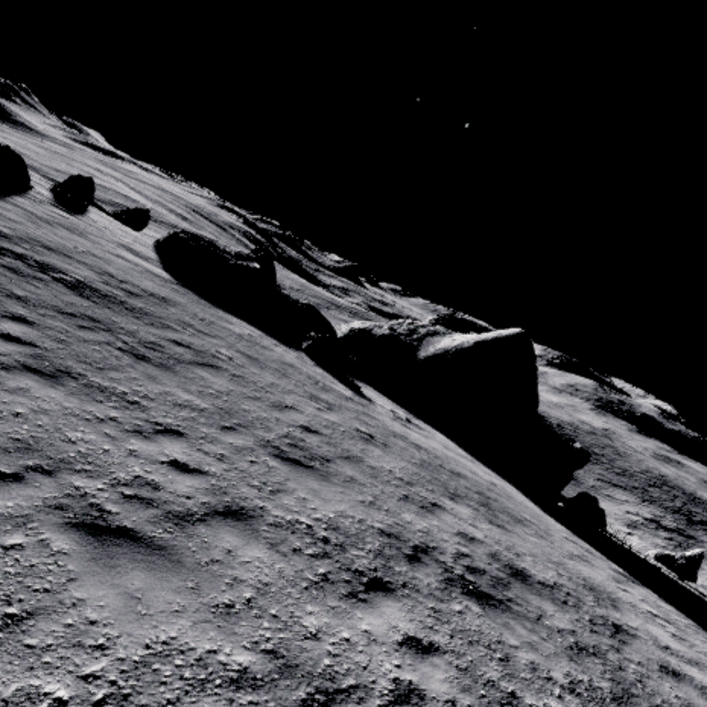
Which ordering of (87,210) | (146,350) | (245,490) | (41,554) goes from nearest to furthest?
(41,554)
(245,490)
(146,350)
(87,210)

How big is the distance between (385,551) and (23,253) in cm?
1239

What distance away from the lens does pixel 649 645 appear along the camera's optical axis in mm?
8997

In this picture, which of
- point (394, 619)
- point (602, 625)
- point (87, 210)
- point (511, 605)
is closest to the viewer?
point (394, 619)

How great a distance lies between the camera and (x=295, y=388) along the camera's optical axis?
1366 centimetres

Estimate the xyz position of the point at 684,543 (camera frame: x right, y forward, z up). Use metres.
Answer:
(31.00, 44.15, -17.96)

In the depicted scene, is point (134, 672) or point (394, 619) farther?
point (394, 619)

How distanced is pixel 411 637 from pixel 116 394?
6144 mm

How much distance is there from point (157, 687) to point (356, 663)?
7.06 feet

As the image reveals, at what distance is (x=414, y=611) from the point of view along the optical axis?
6.42 meters

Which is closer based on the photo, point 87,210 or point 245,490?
point 245,490

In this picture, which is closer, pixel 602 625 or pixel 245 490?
pixel 245 490

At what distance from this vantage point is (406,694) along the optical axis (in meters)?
4.93

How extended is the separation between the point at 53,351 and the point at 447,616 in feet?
26.2

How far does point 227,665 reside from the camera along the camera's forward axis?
4.28 m

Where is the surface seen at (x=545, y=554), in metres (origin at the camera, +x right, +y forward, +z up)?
(4.65, 11.41, -4.92)

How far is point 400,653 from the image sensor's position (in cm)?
550

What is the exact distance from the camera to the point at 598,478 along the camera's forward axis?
53.2m

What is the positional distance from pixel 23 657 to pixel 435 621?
489cm

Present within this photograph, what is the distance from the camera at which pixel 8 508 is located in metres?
4.90

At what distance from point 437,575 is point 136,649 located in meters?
4.98

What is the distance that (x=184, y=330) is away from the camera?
13.6 m

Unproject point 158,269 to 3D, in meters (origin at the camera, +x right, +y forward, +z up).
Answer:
(-7.98, 20.32, 3.30)
